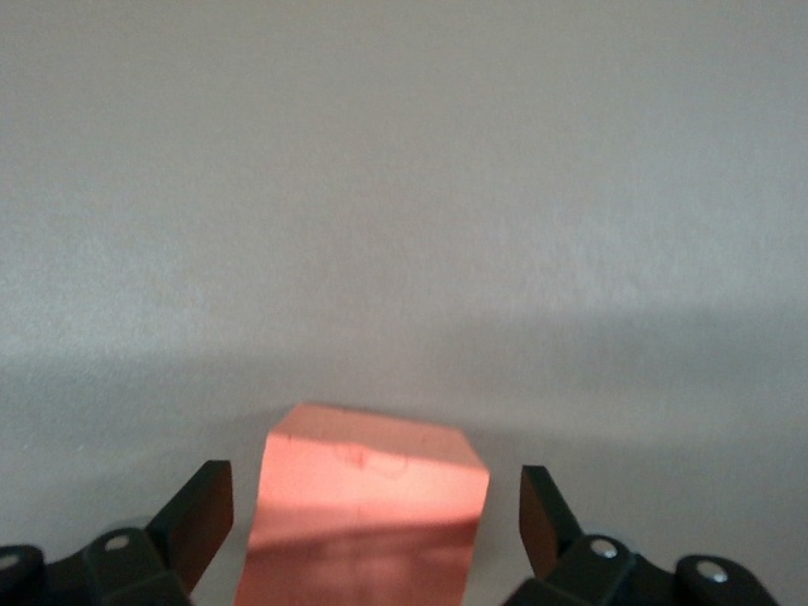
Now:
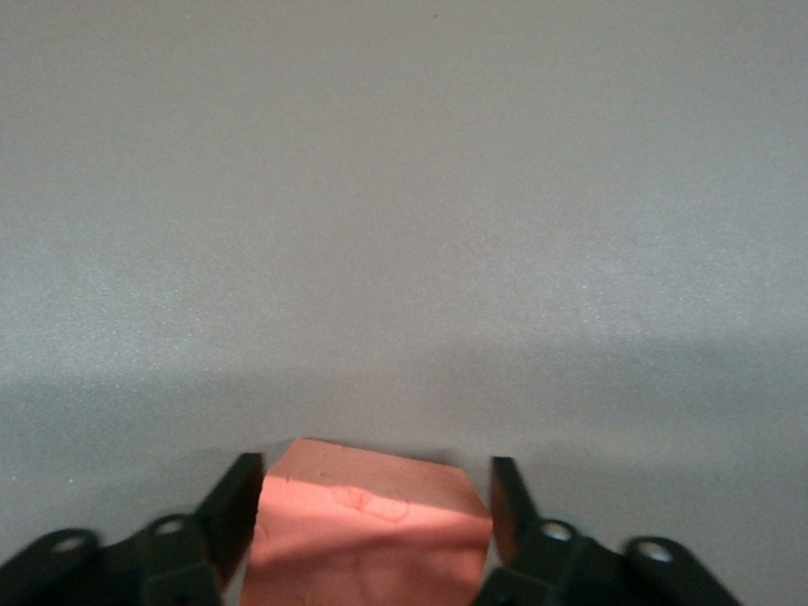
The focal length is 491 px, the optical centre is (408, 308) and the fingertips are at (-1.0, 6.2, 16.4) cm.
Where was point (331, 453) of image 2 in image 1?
[332, 416]
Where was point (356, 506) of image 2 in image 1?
[356, 462]
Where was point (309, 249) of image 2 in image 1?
[306, 217]
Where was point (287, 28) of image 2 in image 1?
out of view
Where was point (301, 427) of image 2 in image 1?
[302, 392]
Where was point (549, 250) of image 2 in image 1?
[545, 215]
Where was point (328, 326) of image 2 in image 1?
[327, 293]
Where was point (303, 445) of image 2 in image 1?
[305, 408]
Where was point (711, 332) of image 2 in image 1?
[706, 293]
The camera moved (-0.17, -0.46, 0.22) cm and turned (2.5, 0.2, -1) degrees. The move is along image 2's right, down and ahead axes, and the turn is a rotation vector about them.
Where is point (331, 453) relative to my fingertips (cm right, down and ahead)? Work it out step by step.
Same point in image 1: (332, 416)
Lens distortion: small
Corrected for the turn = (332, 416) rotated by (-2.5, -0.2, 1) degrees = (327, 437)
Parallax in y = 437 - 453 = -16 px
Pixels from centre = 437 - 308 = 129 px
Depth = (focal length * move down - pixels from centre * move ahead) / parallax = (491 * (-0.46) - 129 * 0.22) / (-16) = (-225.86 - 28.38) / (-16) = -254.24 / (-16) = 15.9 cm
Right of the camera = (x - centre x) * depth / focal length = (331 - 408) * 15.9 / 491 = -2.5 cm
Down from the camera = (y - centre y) * depth / focal length = (453 - 308) * 15.9 / 491 = 4.7 cm
Offset = (right, down, depth) - fingertips = (-2.5, 4.7, 15.9) - (-1.0, 6.2, 16.4) = (-1.5, -1.5, -0.5) cm
Would the fingertips close on that exact spot? maybe
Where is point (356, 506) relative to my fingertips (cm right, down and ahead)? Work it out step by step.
Same point in image 1: (356, 462)
Lens distortion: small
Corrected for the turn = (356, 462) rotated by (-2.5, -0.2, 1) degrees = (351, 485)
Parallax in y = 485 - 506 = -21 px
Pixels from centre = 485 - 308 = 177 px
Depth = (focal length * move down - pixels from centre * move ahead) / parallax = (491 * (-0.46) - 177 * 0.22) / (-21) = (-225.86 - 38.94) / (-21) = -264.8 / (-21) = 12.6 cm
Right of the camera = (x - centre x) * depth / focal length = (356 - 408) * 12.6 / 491 = -1.3 cm
Down from the camera = (y - centre y) * depth / focal length = (506 - 308) * 12.6 / 491 = 5.1 cm
Offset = (right, down, depth) - fingertips = (-1.3, 5.1, 12.6) - (-1.0, 6.2, 16.4) = (-0.3, -1.1, -3.8) cm
Would the fingertips close on that exact spot? maybe
